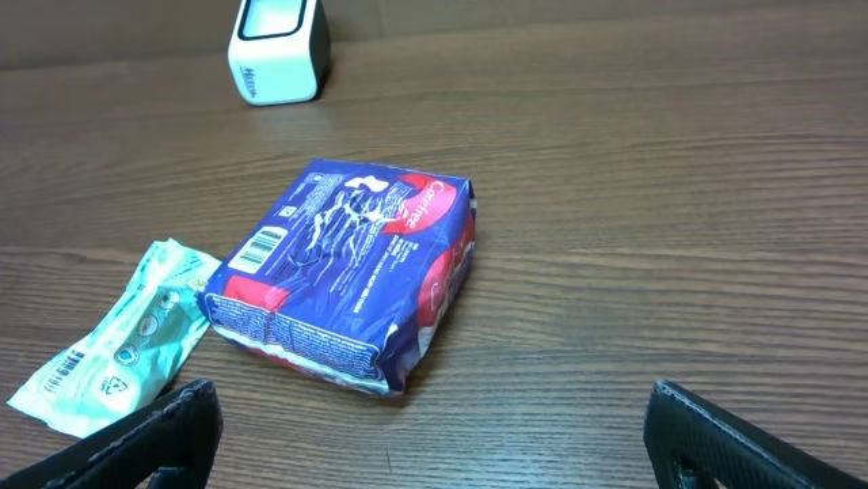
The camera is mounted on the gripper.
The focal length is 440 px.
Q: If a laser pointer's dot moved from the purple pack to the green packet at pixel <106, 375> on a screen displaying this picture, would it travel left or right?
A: left
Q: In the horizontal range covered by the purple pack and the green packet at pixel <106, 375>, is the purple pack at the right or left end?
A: right
